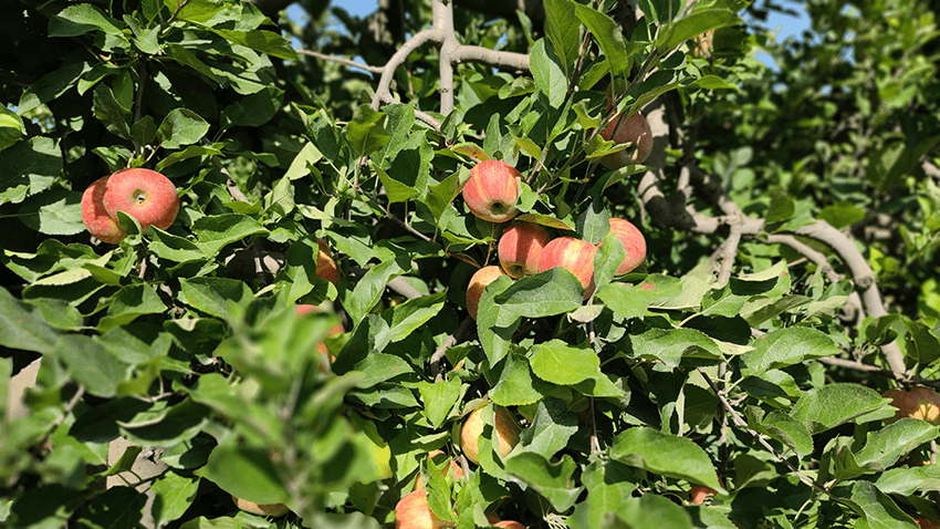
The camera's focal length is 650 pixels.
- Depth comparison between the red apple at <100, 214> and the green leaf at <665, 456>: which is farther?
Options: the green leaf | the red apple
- the red apple
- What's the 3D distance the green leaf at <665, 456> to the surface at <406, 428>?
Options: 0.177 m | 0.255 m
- 0.255 m
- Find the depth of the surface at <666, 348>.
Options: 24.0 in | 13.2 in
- 24.0 in
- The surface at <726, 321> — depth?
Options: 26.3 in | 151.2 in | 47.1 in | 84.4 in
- 26.3 in
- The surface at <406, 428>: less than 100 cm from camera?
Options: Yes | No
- Yes
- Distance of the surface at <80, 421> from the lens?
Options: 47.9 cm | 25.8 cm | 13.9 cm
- 47.9 cm
